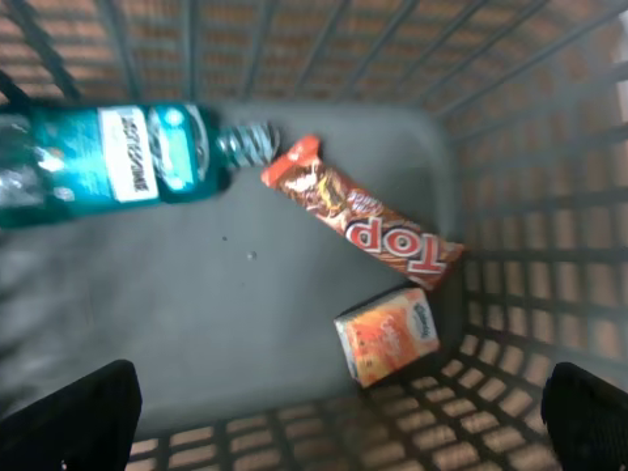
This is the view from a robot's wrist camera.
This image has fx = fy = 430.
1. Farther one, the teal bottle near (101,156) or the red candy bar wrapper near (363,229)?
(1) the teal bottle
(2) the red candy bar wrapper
2
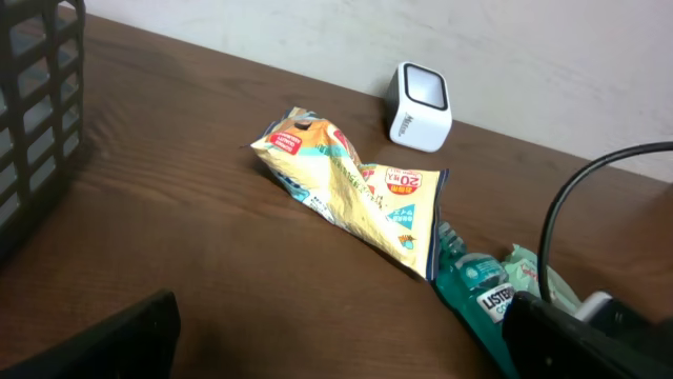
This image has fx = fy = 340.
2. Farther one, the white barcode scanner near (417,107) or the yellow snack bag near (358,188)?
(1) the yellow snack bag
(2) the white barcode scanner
2
